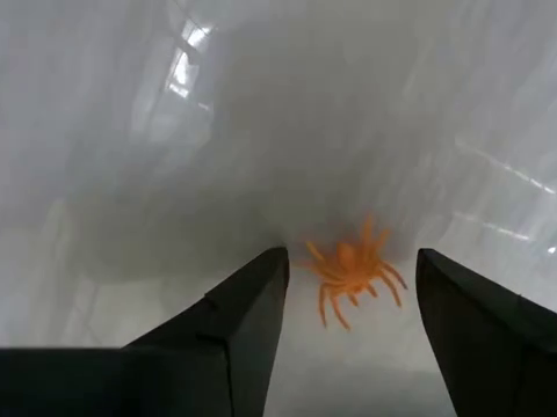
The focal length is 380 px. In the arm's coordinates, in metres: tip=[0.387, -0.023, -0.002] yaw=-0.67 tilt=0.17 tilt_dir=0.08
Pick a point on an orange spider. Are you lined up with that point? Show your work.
Orange spider: pixel (346, 271)
Spot straight below the gripper: (359, 270)
Error right in the image ≈ -0.004 m
Error up in the image ≈ 0.000 m
Image right, in the arm's axes = (cos(yaw), sin(yaw)) = (cos(-0.67), sin(-0.67)) = (0.784, -0.621)
Image up, in the arm's axes = (-sin(yaw), cos(yaw)) = (0.621, 0.784)
Move = error right · image right + error up · image up = -0.004 · (0.784, -0.621) + 0.000 · (0.621, 0.784) = (-0.003, 0.002) m
Goal = tip + move = (0.387, -0.023) + (-0.003, 0.002) = (0.384, -0.021) m
Length of the move = √((-0.003)² + 0.002²) = 0.004 m
Lined up (within 0.02 m)? 0.004 < 0.02, so yes
